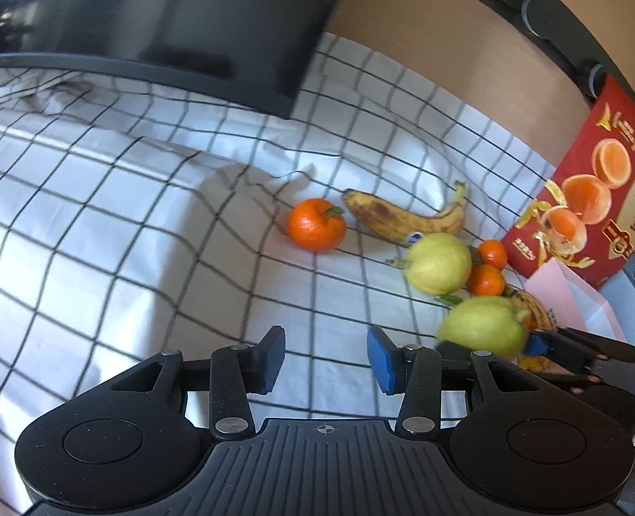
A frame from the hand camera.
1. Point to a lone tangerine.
(316, 225)
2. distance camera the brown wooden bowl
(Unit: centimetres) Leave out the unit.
brown wooden bowl not found
